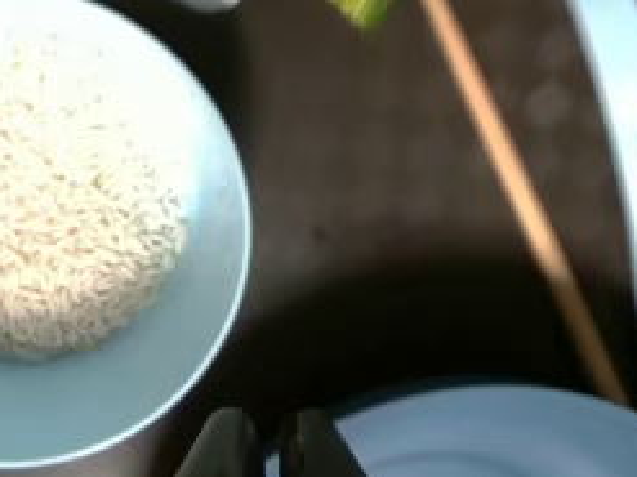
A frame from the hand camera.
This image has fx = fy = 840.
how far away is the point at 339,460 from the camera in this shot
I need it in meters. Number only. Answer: 0.08
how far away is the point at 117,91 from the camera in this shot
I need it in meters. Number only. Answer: 0.23
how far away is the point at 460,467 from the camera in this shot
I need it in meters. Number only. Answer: 0.28
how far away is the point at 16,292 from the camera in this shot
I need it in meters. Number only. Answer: 0.24
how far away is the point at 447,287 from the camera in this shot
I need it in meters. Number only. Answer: 0.27
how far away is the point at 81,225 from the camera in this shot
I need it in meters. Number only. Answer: 0.23
